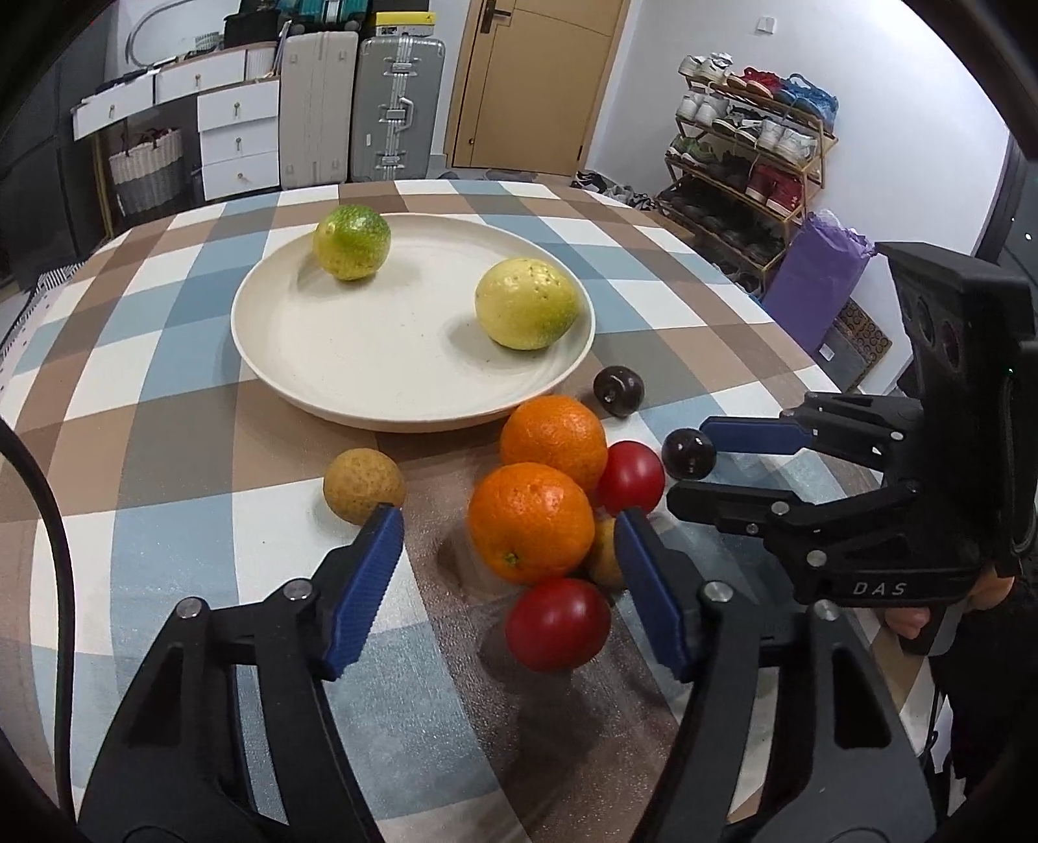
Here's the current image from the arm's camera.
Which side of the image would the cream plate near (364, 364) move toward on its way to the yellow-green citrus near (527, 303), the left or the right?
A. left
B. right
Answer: B.
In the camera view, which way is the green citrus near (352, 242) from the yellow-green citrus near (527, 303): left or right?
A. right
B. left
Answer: B.
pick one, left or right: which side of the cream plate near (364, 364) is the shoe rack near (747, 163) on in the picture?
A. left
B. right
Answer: B.
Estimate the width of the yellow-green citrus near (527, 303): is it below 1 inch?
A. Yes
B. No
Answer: B.
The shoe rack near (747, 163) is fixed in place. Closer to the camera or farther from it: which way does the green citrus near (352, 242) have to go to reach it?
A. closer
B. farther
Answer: B.
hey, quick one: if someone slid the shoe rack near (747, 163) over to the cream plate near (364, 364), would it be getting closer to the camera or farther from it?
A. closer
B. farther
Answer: A.
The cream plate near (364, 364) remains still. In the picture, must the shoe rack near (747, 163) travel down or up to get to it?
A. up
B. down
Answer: B.
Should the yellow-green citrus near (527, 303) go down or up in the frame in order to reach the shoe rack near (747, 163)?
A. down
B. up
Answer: B.
